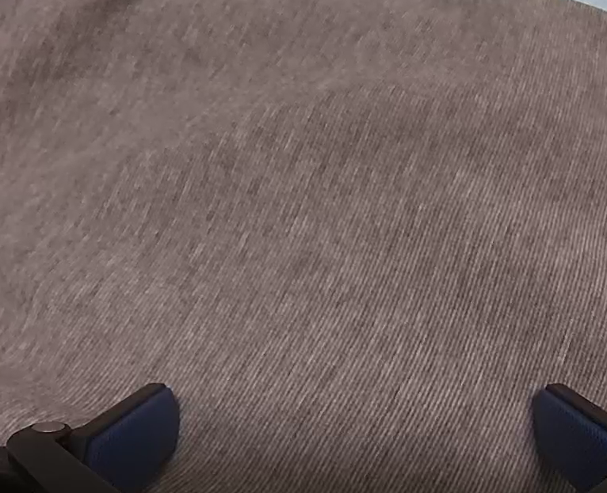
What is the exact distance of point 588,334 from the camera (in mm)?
152

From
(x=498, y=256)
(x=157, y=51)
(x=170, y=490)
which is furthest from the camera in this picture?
(x=157, y=51)

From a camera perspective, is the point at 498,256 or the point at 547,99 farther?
the point at 547,99

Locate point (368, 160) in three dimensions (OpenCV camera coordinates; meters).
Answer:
(0.022, -0.029, 0.198)

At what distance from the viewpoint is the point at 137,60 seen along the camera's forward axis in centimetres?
24.6

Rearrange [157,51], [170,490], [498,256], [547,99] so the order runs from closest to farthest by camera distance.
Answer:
[170,490] → [498,256] → [547,99] → [157,51]

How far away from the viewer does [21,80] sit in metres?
0.242

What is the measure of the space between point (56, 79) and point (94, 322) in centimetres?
13.0

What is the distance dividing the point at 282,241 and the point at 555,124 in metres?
0.106

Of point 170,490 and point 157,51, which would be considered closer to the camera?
point 170,490

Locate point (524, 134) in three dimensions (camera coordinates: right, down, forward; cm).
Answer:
(7.7, -3.9, 19.5)

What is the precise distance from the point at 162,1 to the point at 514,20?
15.9 centimetres

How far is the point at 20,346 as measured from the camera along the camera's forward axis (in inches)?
6.96

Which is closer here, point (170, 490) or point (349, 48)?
point (170, 490)

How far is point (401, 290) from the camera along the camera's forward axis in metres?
0.171

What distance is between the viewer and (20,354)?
175 millimetres

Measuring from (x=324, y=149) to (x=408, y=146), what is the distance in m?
0.029

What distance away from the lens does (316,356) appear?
6.45 inches

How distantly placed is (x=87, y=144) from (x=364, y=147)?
0.374 feet

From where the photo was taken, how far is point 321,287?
177 mm

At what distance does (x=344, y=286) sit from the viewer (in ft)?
0.576

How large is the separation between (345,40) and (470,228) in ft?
0.327

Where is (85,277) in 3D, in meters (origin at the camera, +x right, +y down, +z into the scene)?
(-0.074, 0.010, 0.191)
